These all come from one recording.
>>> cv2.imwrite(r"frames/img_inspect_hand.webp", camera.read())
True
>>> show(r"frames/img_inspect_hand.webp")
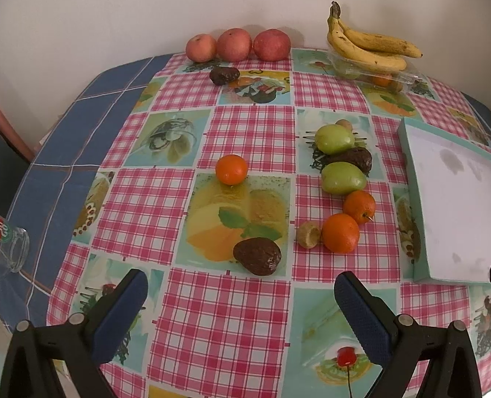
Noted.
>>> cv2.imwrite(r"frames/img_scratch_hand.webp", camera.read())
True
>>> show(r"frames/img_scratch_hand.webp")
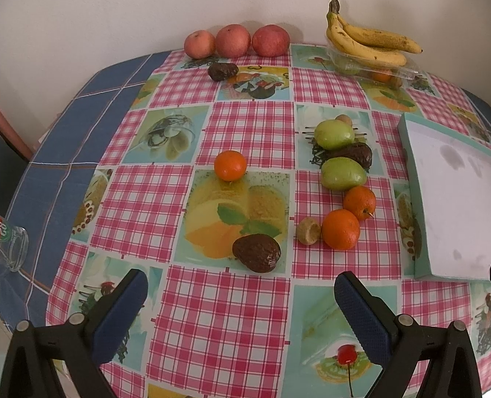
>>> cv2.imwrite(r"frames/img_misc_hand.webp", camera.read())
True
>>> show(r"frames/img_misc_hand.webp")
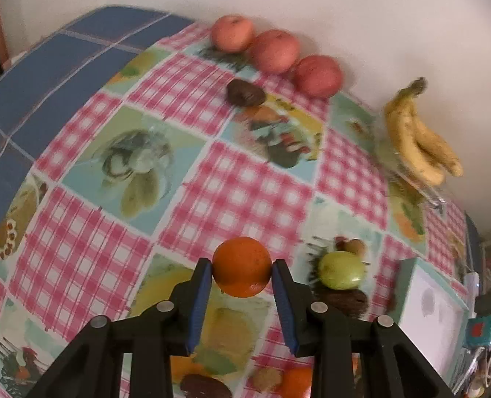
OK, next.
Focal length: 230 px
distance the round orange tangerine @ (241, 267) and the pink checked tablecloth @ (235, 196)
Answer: 109 mm
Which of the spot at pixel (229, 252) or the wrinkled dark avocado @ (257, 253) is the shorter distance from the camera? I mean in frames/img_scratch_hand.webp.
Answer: The wrinkled dark avocado @ (257, 253)
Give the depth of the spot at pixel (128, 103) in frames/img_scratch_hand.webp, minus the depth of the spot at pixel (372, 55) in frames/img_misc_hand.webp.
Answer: 79 mm
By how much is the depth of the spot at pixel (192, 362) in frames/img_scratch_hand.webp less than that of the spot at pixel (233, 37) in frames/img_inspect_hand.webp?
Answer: 209 mm
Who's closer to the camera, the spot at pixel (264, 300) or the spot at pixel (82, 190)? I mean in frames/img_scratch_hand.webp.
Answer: The spot at pixel (264, 300)
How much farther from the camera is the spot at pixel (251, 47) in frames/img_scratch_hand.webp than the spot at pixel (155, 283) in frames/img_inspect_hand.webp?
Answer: 188 mm
